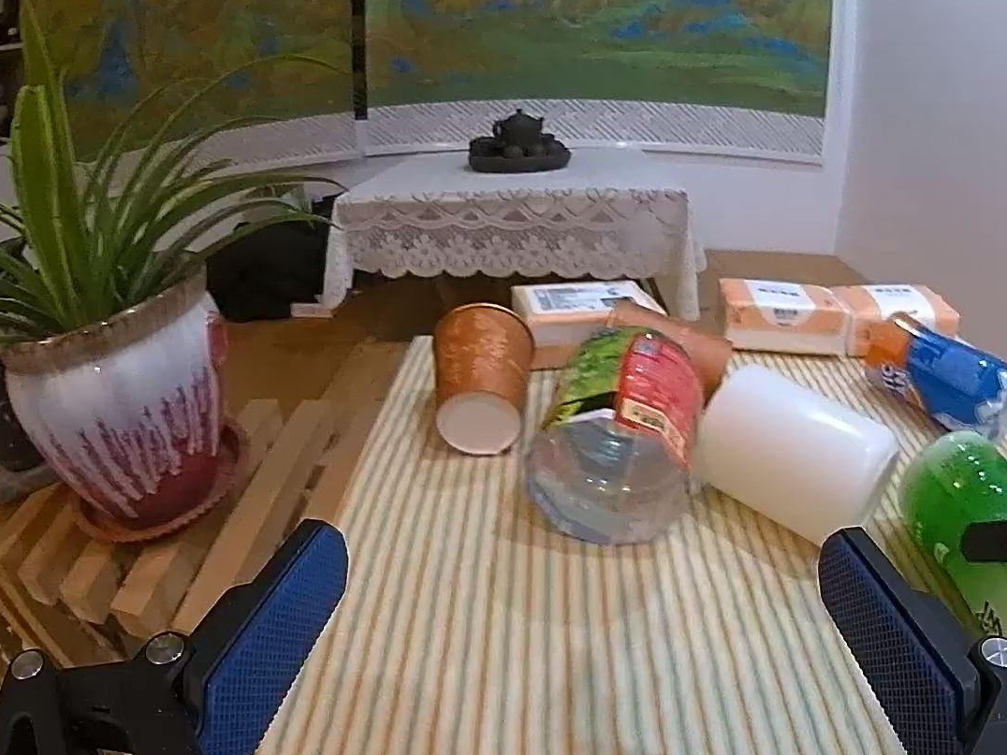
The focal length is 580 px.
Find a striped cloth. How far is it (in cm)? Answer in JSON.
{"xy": [516, 703], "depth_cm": 20.5}
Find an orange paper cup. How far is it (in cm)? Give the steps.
Position in the image: (485, 344)
Opposite edges: (436, 378), (527, 378)
Apparent size = 527 − 436 = 91 px
Physical size ≈ 5.7 cm
Distance = focal length × physical size ÷ apparent size = 580 × 5.7 ÷ 91 = 36.3 cm
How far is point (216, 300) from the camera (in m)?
1.319
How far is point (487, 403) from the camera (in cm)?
33.8
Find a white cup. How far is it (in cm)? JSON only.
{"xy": [786, 450], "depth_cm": 27.3}
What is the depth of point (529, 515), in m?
0.311
